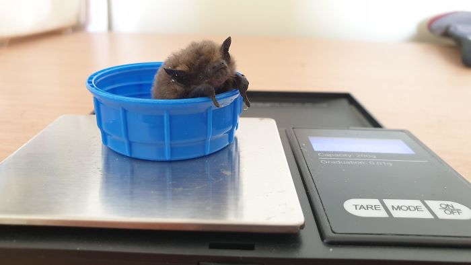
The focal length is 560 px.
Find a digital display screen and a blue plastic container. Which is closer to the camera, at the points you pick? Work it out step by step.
Digital display screen: at (360, 144), depth ≈ 16.3 cm
Blue plastic container: at (159, 116), depth ≈ 13.6 cm
Compare the depths: 13.6 < 16.3
Closer to the camera: blue plastic container
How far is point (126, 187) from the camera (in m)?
0.135
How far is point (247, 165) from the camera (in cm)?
14.8
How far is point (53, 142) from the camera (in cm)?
15.7
